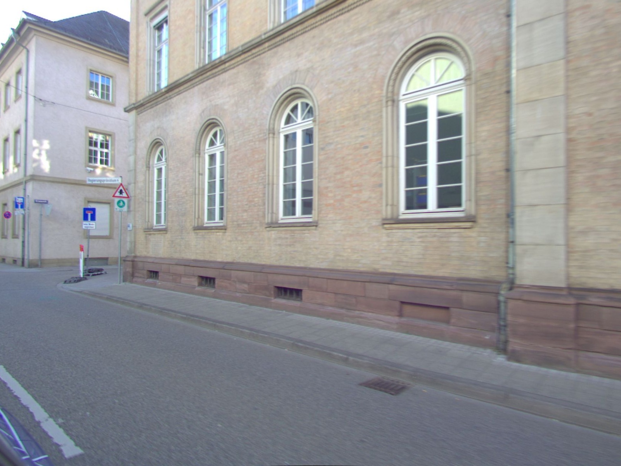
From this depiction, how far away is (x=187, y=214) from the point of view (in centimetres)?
1090

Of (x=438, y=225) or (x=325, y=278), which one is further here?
(x=325, y=278)

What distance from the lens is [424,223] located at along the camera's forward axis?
6.06 m

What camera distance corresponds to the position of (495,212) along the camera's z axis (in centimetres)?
534

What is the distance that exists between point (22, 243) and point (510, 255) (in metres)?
25.5

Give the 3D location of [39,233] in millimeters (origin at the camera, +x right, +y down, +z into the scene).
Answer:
(-15020, 42, 21680)

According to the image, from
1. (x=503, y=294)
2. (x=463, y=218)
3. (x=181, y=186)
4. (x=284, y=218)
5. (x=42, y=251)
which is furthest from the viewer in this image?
(x=42, y=251)

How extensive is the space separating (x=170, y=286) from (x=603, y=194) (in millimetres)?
10262

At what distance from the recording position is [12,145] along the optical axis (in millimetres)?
24741

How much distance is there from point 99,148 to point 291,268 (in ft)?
70.6

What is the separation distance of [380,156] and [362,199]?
79 cm

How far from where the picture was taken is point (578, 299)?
430 centimetres

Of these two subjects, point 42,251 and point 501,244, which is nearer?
point 501,244

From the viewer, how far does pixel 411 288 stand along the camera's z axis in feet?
19.9

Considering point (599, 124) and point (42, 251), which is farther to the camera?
point (42, 251)

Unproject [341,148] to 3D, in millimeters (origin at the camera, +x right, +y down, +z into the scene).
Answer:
(583, -1517, 7193)

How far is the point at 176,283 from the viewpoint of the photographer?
11049 mm

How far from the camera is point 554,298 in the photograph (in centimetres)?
445

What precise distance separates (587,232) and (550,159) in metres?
0.93

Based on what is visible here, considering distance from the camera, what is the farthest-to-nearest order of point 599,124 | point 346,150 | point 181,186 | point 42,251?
point 42,251
point 181,186
point 346,150
point 599,124

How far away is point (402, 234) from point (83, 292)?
397 inches

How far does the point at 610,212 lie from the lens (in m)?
4.29

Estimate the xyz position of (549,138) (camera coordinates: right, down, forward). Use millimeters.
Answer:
(2875, -1107, 4618)
